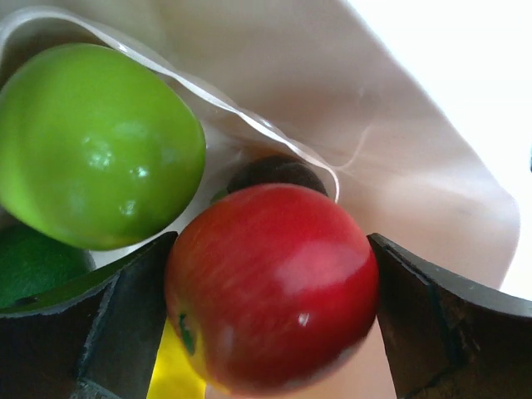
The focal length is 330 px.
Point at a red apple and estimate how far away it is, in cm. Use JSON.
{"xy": [272, 274], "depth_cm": 9.3}
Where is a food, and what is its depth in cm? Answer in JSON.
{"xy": [102, 147], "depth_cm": 10.3}
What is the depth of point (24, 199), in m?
0.10
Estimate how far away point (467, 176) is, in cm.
12.1
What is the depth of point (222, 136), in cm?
19.6
